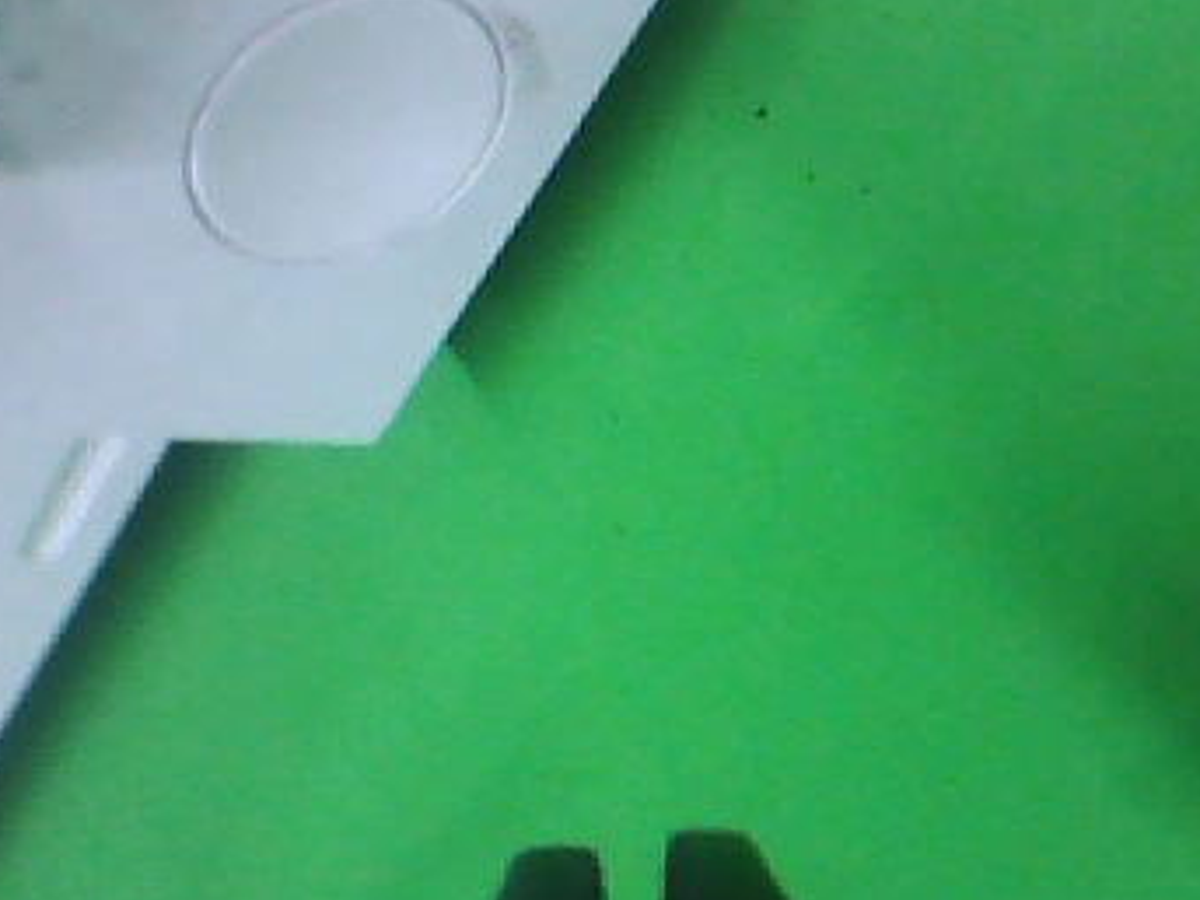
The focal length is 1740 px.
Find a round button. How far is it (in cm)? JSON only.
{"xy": [355, 120], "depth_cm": 16.2}
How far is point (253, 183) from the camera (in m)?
0.16
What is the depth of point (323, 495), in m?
0.24
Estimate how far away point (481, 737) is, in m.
0.22
